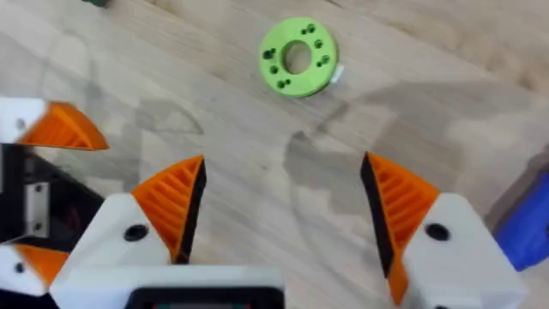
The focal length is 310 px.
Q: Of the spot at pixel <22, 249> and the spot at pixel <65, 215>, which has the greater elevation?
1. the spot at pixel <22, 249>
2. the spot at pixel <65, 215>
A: 1.
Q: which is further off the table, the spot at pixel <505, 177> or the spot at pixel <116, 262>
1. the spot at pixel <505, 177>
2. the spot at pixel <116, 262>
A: 2.
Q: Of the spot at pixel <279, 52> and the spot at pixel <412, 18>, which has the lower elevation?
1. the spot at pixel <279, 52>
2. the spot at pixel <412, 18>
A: 2.
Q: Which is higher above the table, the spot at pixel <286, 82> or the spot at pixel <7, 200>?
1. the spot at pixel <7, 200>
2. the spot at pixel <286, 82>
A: 1.
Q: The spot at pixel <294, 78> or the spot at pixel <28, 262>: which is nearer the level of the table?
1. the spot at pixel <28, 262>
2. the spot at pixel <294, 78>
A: 2.
